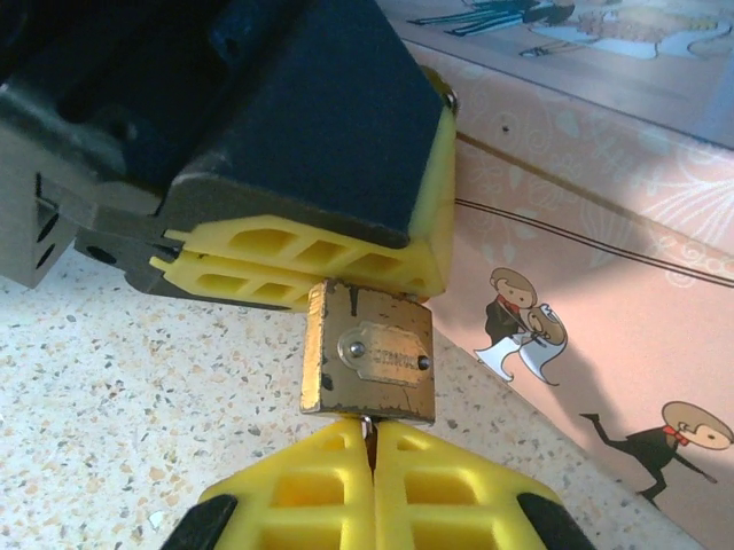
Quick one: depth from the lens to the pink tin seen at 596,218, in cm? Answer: About 9.6 cm.
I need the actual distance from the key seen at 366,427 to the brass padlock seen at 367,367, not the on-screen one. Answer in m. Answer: About 0.012 m.
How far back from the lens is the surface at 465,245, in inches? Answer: About 5.4 in.
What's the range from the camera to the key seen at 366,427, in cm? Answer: About 8.7 cm.
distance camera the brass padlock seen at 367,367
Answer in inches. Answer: About 3.6 in.
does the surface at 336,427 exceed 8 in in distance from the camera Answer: No.
